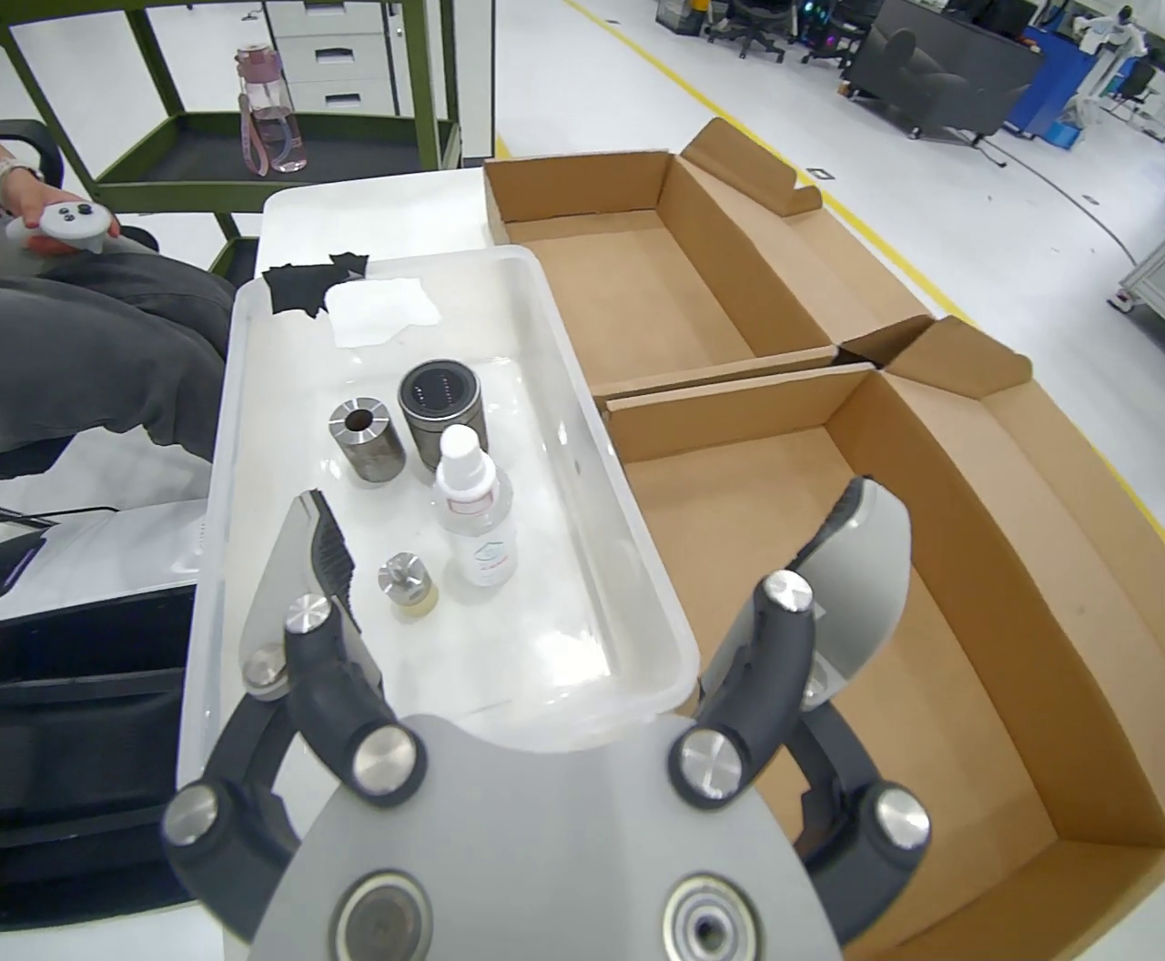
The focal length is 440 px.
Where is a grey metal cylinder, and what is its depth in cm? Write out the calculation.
Pixel: (361, 429)
Opposite edges: (349, 400), (384, 481)
Size in the image = sqrt((384 - 349)**2 + (481 - 400)**2) = 88 px
Actual size ~ 6.0 cm
Depth = focal length * actual size / size in the image = 440 * 6.0 / 88 = 30.0 cm
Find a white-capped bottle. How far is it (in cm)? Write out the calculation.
Pixel: (475, 495)
Opposite edges: (438, 510), (512, 500)
Size in the image = sqrt((512 - 438)**2 + (510 - 500)**2) = 75 px
Actual size ~ 3.4 cm
Depth = focal length * actual size / size in the image = 440 * 3.4 / 75 = 19.9 cm
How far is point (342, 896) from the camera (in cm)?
4.5
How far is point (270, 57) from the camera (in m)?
0.740
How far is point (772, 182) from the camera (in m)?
0.539
